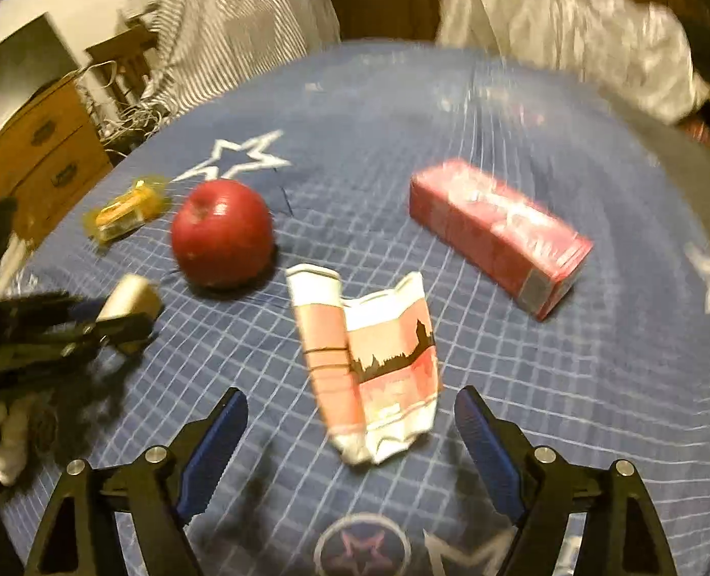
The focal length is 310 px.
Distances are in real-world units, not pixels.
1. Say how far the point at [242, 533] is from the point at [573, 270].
~22.0 cm
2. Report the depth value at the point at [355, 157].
~30.1 cm
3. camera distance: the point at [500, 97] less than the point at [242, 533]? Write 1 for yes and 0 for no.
0
